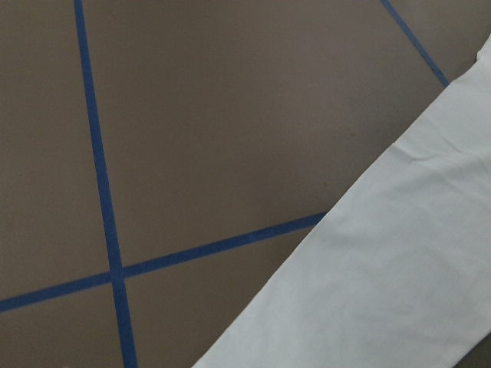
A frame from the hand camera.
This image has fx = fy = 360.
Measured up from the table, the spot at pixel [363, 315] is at 0 mm.
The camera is 306 mm above the table.
